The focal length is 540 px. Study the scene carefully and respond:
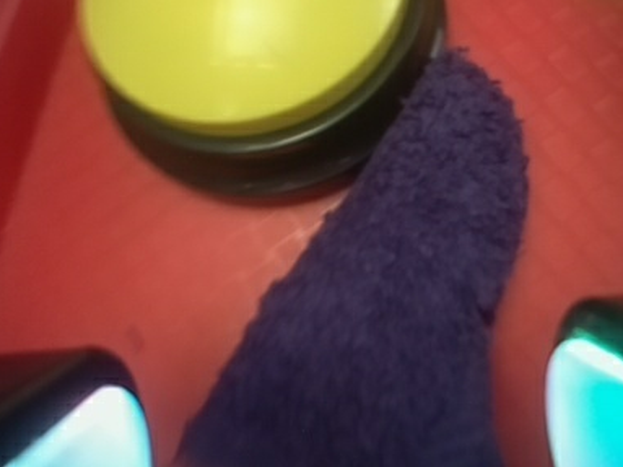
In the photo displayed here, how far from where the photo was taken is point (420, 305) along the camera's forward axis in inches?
4.29

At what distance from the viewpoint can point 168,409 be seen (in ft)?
0.432

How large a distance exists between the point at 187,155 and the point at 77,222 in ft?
0.139

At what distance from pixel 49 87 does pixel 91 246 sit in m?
0.048

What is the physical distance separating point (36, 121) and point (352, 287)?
3.97 inches

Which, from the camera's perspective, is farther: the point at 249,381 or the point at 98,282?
the point at 98,282

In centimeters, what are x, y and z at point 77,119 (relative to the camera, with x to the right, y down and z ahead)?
(-6.5, -3.1, 14.8)

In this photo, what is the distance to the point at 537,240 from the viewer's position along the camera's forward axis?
12.3 cm

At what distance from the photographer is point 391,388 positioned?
108 mm

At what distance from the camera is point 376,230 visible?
113 mm

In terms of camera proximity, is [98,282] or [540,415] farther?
[98,282]

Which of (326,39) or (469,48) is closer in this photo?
(326,39)

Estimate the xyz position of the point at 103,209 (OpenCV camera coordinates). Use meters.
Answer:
(-0.054, -0.006, 0.143)

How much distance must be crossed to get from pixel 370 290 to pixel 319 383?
0.070ft

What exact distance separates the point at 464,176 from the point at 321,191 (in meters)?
0.038

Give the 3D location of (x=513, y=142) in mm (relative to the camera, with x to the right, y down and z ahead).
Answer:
(42, -19, 109)

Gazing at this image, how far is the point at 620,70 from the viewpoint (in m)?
0.126

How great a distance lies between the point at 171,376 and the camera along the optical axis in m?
0.133

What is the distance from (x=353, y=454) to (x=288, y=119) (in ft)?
0.224

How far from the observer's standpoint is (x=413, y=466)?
0.346 feet

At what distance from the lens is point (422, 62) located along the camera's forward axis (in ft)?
0.383
